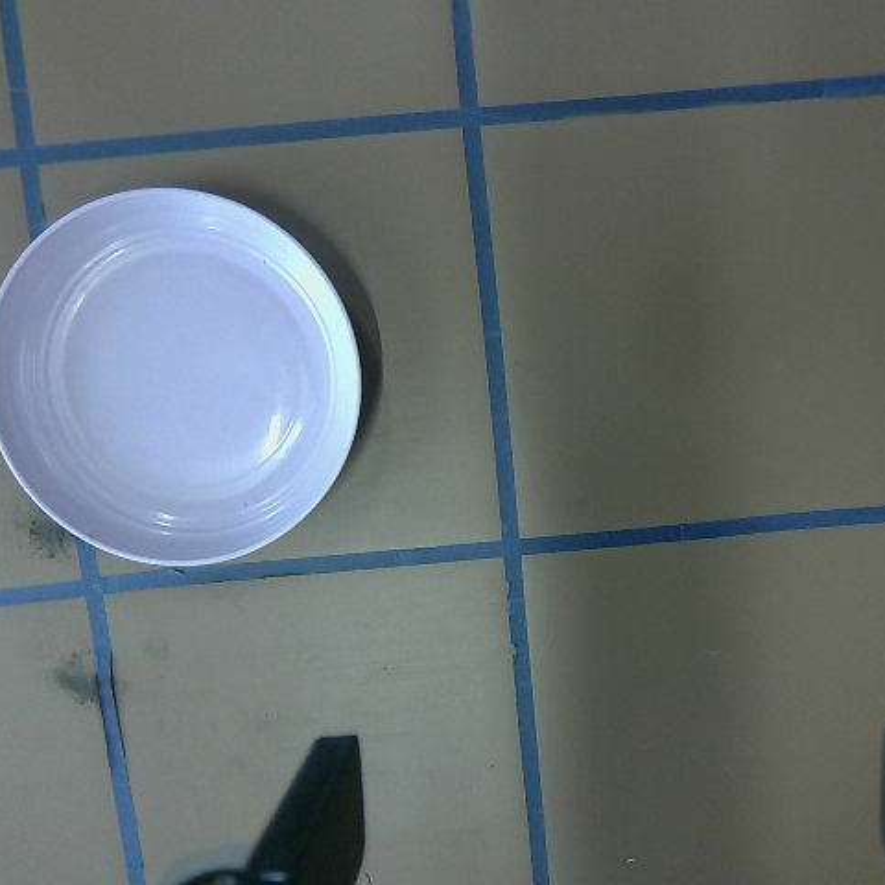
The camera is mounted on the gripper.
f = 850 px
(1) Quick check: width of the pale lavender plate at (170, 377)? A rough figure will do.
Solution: 20 centimetres, roughly.
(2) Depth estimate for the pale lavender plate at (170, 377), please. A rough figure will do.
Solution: The pale lavender plate at (170, 377) sits about 47 centimetres away.
